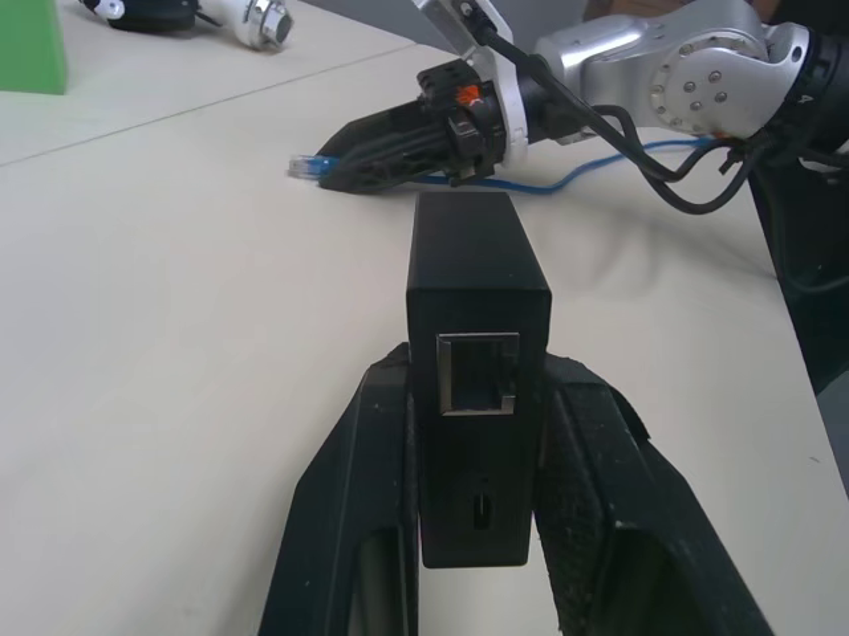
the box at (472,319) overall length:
0.07 metres.
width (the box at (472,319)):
0.02 metres.
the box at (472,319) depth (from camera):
0.07 metres.
